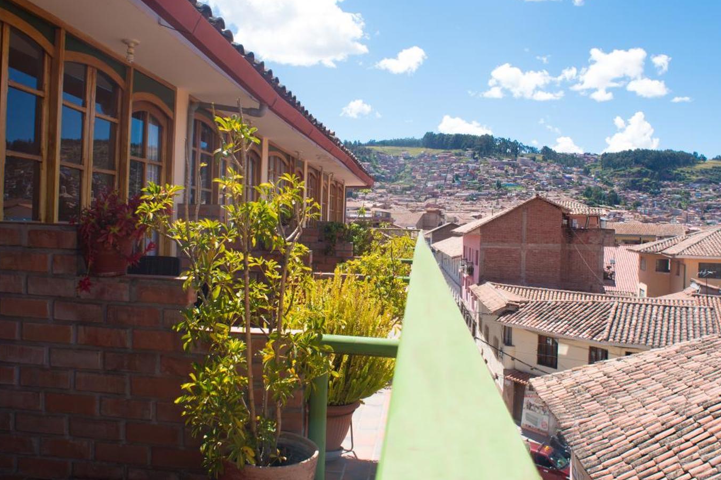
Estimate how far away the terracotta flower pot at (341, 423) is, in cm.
347.3
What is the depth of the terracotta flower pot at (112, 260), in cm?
281.8
